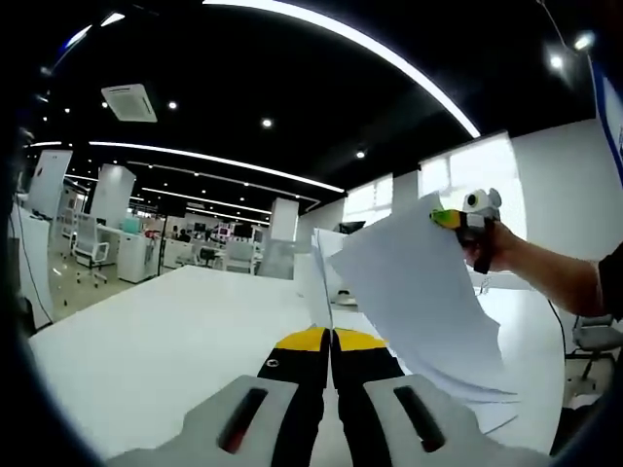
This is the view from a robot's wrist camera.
Q1. I need to know if the table @ (165, 332) is closer than 37 centimetres to the camera. (yes/no)
A1. yes

Q2. I need to know if the spot at pixel (411, 258) is closer than 15 centimetres to the camera. (yes/no)
A2. no

Q3. I need to know if the papers @ (413, 292) is closer than 12 centimetres to the camera. (yes/no)
A3. no

Q4. I need to know if the spot at pixel (155, 260) is closer than 120 centimetres to the camera. (yes/no)
A4. no

Q5. I need to know if the spot at pixel (416, 274) is closer than 10 centimetres to the camera. (yes/no)
A5. no

Q6. I need to know if the spot at pixel (446, 241) is closer than 14 centimetres to the camera. (yes/no)
A6. no

